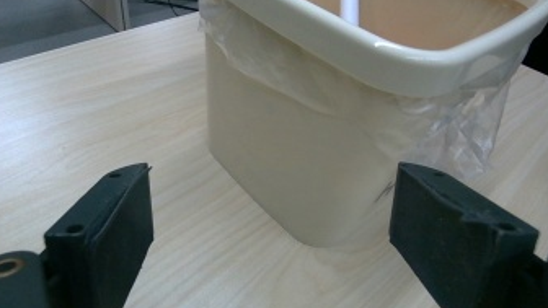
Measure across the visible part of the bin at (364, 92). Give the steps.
Actual size ≈ 18.5 cm
Opposite edges: (207, 105), (503, 105)
Apparent size = 503 − 207 = 296 px
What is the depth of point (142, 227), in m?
0.094
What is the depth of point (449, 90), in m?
0.142
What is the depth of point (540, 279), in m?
0.063
